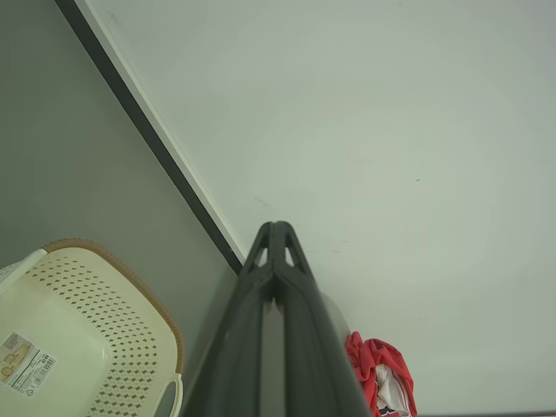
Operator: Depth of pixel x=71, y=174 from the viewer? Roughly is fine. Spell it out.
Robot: Fifty-two centimetres.
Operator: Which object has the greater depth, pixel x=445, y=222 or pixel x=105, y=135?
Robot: Pixel x=445, y=222.
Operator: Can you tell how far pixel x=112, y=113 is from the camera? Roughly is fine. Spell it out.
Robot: Sixty-three centimetres.
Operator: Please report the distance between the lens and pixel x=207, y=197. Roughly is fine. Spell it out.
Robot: Seventy-seven centimetres.
